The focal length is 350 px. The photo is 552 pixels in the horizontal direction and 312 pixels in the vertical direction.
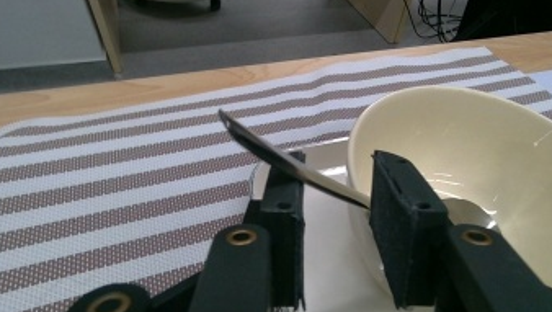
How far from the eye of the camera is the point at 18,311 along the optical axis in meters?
0.16

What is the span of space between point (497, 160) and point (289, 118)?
5.36 inches

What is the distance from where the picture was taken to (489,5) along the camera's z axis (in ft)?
4.03

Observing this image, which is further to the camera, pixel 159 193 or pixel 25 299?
pixel 159 193

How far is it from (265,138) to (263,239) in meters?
0.17

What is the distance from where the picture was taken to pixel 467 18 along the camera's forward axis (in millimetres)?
1327

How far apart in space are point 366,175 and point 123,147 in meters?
0.15

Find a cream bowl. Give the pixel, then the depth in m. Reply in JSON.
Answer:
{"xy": [528, 169], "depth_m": 0.173}

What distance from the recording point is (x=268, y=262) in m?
0.06

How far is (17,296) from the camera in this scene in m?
0.16

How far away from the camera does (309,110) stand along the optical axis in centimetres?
26.5

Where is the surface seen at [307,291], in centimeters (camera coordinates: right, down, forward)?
(1.6, 6.6, 16.9)

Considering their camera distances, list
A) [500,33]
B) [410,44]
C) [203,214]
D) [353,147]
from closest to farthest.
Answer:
[353,147] → [203,214] → [500,33] → [410,44]

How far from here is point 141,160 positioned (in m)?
0.22

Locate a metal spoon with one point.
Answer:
(267, 146)

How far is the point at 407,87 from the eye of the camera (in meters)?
0.29

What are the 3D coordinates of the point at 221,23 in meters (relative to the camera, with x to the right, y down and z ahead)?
(-0.226, -0.555, 1.508)

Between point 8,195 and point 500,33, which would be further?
point 500,33

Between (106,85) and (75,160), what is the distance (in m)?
0.10
